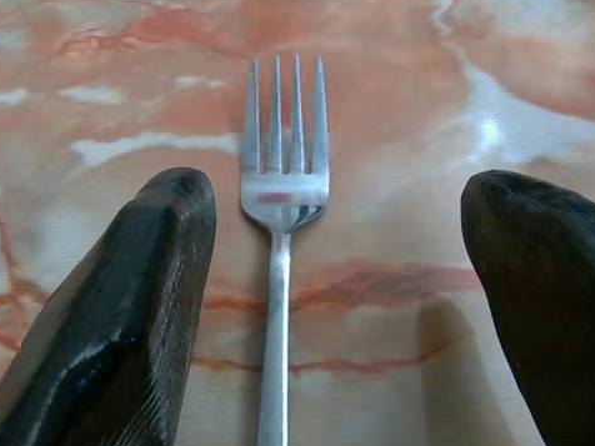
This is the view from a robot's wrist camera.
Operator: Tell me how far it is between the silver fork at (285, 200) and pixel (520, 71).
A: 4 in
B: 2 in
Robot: A
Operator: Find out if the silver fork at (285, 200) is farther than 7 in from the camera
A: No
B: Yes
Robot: A
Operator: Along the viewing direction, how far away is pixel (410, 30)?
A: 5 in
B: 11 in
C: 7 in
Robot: C
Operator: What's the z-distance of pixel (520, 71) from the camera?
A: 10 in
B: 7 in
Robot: B
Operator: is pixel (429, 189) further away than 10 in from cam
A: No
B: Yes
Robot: A
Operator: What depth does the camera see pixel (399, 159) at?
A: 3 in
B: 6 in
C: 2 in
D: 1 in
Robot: B
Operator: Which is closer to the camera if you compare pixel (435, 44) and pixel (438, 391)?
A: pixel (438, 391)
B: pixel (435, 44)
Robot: A
